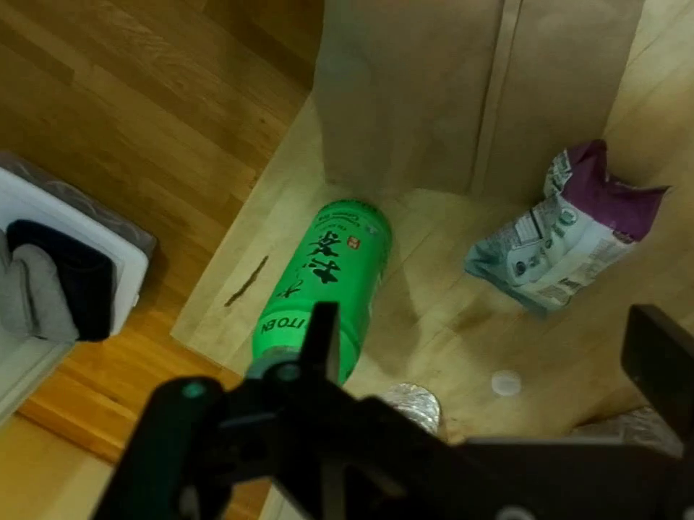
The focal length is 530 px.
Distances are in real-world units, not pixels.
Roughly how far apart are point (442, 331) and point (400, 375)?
0.073m

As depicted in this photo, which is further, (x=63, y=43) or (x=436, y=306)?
(x=63, y=43)

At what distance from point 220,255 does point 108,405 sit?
6.955ft

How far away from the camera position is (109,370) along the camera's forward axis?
85.34 inches

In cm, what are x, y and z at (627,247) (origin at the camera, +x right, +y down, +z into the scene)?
(18.4, -0.8, 33.8)

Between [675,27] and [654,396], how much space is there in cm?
27.0

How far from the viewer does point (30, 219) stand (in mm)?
1633

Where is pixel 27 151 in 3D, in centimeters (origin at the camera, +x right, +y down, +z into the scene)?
(-95.5, -32.7, 166.0)

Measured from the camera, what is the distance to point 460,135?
0.369m

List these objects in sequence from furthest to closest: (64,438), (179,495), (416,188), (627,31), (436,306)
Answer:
1. (64,438)
2. (436,306)
3. (416,188)
4. (627,31)
5. (179,495)

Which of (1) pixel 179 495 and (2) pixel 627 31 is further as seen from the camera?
(2) pixel 627 31

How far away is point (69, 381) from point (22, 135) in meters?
1.095

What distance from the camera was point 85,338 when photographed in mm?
1771

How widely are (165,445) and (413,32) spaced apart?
31.0cm

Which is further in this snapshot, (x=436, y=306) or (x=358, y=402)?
(x=436, y=306)

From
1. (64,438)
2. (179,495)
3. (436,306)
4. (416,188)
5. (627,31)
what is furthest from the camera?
(64,438)

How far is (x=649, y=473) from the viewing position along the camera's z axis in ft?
0.278

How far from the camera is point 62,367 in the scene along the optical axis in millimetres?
2229

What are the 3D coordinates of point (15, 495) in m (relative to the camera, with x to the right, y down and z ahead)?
(-1.337, 0.954, 2.235)

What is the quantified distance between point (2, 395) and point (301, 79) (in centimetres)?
130.8

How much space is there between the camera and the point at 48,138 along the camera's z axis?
1.615 m

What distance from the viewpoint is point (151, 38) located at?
135.9 cm

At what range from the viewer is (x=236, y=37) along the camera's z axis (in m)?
1.301
